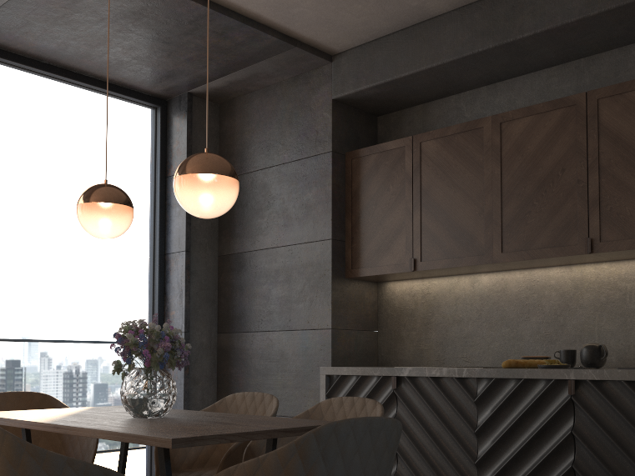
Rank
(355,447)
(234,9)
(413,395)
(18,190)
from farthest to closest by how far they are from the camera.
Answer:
1. (18,190)
2. (234,9)
3. (413,395)
4. (355,447)

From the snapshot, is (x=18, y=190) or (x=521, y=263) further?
(x=18, y=190)

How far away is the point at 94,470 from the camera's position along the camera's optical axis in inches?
78.9

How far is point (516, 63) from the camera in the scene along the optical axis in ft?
14.8

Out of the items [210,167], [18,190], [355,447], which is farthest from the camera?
[18,190]

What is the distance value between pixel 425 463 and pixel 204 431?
2.20 metres

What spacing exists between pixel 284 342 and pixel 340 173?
1.23m

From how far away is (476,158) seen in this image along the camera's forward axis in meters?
4.42

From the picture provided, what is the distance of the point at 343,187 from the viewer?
509 centimetres

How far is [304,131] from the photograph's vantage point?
5.25m

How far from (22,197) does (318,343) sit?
2185 mm

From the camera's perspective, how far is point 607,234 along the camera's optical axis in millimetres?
3808

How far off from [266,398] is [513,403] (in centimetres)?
131

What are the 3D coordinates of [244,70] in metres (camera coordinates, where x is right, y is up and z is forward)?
(-0.51, 1.15, 5.29)

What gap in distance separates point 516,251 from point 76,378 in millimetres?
3070

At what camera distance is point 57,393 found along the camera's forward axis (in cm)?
494

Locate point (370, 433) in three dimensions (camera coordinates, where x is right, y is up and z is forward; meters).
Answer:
(0.15, -0.54, 2.01)

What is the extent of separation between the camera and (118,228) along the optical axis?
316 cm

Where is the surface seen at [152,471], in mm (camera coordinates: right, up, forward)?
(-1241, -1747, 5382)

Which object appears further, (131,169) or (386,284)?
(131,169)

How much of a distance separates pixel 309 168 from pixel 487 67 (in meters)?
1.36

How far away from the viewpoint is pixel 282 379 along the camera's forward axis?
5.11 m

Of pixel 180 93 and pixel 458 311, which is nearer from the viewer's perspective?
pixel 458 311
